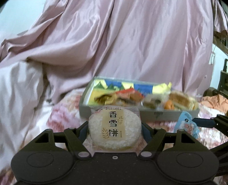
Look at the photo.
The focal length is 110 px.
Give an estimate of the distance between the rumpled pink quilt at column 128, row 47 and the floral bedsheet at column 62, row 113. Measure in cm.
44.0cm.

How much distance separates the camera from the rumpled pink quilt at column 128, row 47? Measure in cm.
49.9cm.

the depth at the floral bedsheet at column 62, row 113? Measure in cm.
25.3cm.

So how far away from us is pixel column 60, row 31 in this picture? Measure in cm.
33.0cm.

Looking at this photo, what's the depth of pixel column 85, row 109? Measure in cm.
22.1cm.

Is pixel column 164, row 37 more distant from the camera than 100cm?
No.

